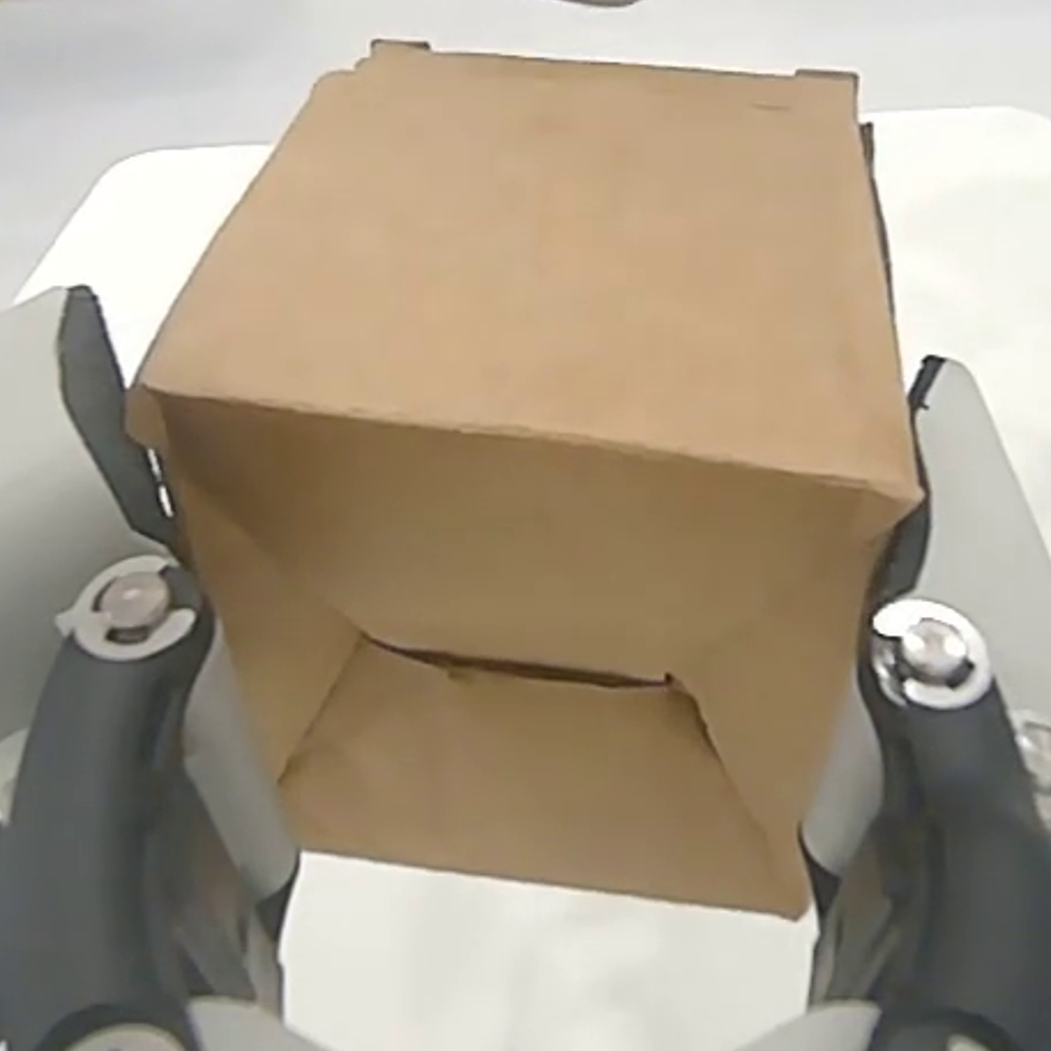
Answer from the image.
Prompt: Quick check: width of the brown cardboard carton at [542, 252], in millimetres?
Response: About 75 mm

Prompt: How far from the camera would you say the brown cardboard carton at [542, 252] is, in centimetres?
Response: About 12.6 cm

